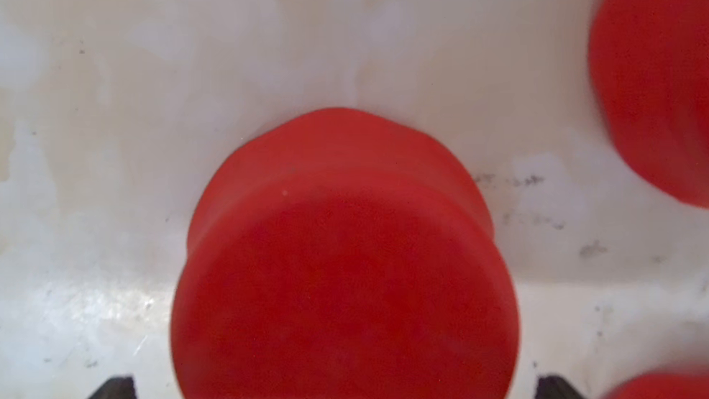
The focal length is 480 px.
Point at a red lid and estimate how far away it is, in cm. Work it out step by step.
Position in the image: (346, 305)
Edge pixels: (184, 270), (517, 343)
Size in the image = sqrt((517 - 184)**2 + (343 - 270)**2) = 341 px
Physical size ~ 6.1 cm
Distance from the camera = focal length * physical size / size in the image = 480 * 6.1 / 341 = 8.6 cm
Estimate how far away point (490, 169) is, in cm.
11.1
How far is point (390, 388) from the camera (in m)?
0.089
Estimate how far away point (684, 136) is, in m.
0.088
